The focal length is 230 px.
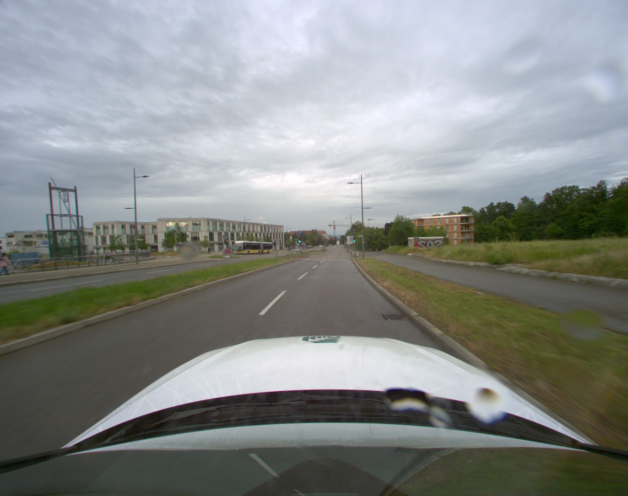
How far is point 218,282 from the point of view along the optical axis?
10.2m

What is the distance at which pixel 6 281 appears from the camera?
11.4 metres

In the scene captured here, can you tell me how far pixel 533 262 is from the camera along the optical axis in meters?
9.80

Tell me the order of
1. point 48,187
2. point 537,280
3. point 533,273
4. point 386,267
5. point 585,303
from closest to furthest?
point 585,303, point 537,280, point 533,273, point 386,267, point 48,187

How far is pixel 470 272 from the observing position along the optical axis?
1058 cm

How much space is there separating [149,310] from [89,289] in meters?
3.28

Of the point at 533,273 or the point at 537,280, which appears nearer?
the point at 537,280

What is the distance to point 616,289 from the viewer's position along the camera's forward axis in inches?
239

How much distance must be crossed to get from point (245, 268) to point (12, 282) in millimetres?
10627

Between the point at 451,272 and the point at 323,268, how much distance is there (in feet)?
26.5

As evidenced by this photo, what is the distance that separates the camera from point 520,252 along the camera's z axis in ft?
41.7

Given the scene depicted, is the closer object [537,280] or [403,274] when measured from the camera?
[537,280]

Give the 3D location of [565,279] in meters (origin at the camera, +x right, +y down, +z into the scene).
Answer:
(8.09, 1.08, 7.69)

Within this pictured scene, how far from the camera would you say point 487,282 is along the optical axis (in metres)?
8.04

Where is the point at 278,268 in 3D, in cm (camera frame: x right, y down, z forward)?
(-279, 154, 1642)

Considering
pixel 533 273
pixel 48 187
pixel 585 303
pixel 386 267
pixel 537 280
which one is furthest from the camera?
pixel 48 187

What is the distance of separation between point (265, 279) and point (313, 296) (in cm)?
426

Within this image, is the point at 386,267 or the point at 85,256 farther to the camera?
the point at 85,256

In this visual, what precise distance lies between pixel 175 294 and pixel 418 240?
39568 mm

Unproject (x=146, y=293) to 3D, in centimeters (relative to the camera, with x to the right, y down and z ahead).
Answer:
(-518, 139, 709)

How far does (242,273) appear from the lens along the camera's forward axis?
42.0ft

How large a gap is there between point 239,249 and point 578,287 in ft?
189

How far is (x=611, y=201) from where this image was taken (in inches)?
3138
